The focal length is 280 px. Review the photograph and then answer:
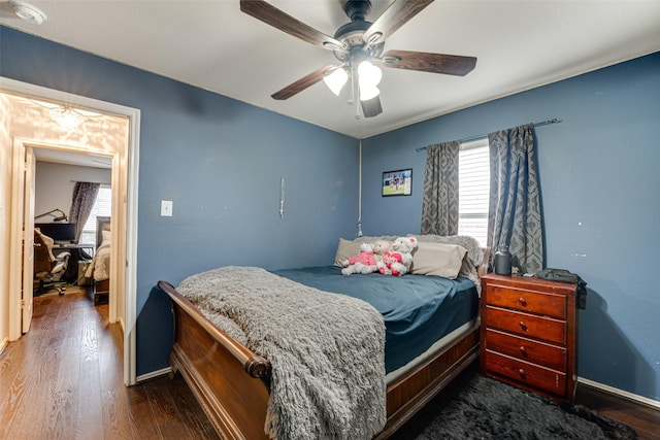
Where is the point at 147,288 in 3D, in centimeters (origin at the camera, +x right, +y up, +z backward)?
(-143, -54, -217)

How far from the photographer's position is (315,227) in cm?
331

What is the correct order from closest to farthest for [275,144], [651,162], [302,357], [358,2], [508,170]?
[302,357]
[358,2]
[651,162]
[508,170]
[275,144]

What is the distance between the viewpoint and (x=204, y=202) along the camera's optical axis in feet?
8.05

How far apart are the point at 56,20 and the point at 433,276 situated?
310 cm

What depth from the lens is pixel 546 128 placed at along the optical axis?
92.3 inches

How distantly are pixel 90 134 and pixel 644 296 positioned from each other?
5371 millimetres

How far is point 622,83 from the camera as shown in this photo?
202cm

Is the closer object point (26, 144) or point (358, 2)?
point (358, 2)

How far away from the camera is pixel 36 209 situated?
548cm

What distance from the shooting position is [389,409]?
1.45 m

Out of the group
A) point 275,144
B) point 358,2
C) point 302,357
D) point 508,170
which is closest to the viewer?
point 302,357

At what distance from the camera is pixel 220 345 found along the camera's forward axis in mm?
1423

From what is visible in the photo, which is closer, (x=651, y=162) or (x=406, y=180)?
(x=651, y=162)

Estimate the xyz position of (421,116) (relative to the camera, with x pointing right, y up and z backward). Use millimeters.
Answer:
(1033, 1167, -3121)

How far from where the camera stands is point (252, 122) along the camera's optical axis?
2766mm

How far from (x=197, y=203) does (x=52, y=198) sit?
551 cm

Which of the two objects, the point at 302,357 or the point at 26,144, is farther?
the point at 26,144

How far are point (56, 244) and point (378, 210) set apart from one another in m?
6.15

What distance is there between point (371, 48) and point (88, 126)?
3.46m

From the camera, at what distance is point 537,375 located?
6.33ft

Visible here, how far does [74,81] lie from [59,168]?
5.44 metres

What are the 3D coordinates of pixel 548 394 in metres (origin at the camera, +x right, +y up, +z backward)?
(1.49, -1.19, -1.89)
